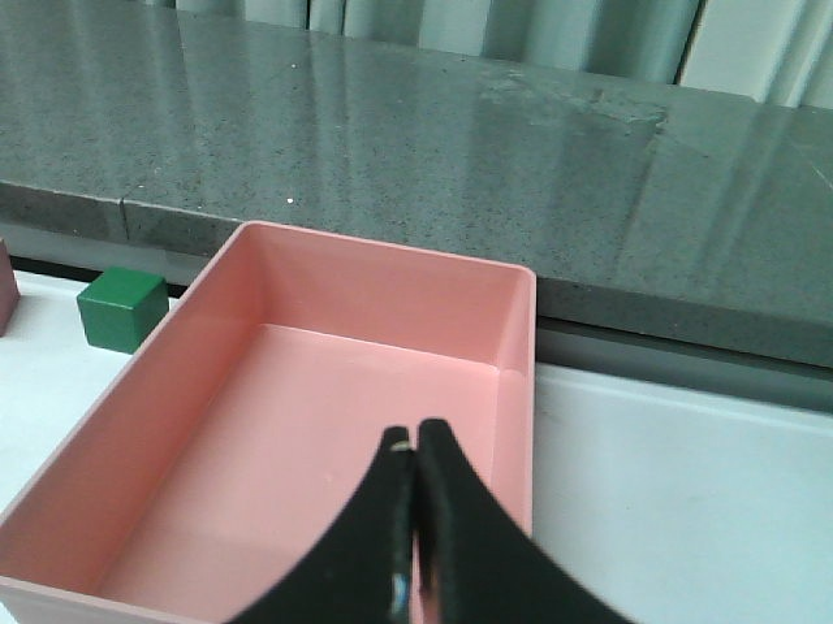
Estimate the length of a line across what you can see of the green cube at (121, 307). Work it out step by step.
Real size ≈ 6.7 cm
Opposite edges: (113, 350), (129, 269)
Size in pixels = √((129 - 113)² + (350 - 269)²) = 83 px
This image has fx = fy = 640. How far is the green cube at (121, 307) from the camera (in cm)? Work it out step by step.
Distance from the camera = focal length · real size / size in pixels = 640 · 6.7 / 83 = 51.7 cm
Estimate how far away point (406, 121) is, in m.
0.76
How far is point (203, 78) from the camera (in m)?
0.79
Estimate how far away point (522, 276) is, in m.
0.50
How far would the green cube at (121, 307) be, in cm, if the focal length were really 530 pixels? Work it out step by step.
Distance from the camera = focal length · real size / size in pixels = 530 · 6.7 / 83 = 42.8 cm
